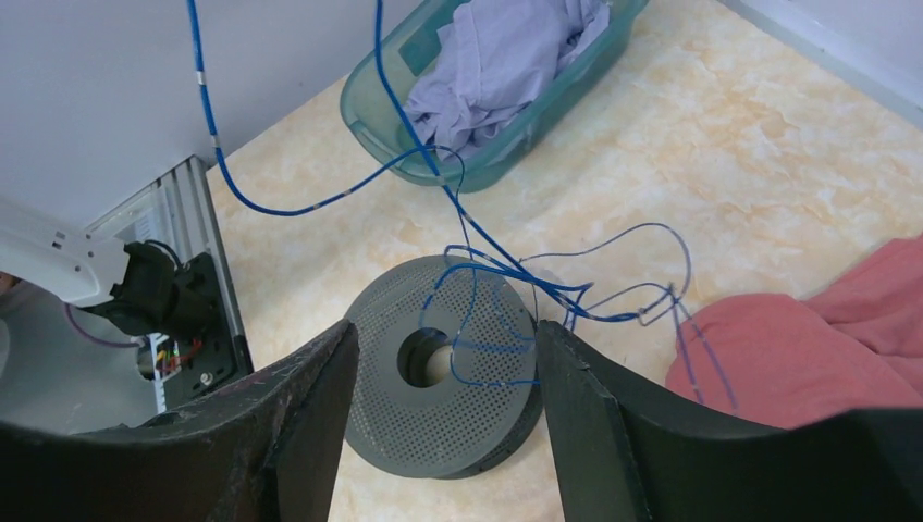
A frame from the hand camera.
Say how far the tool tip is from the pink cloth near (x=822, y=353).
32 cm
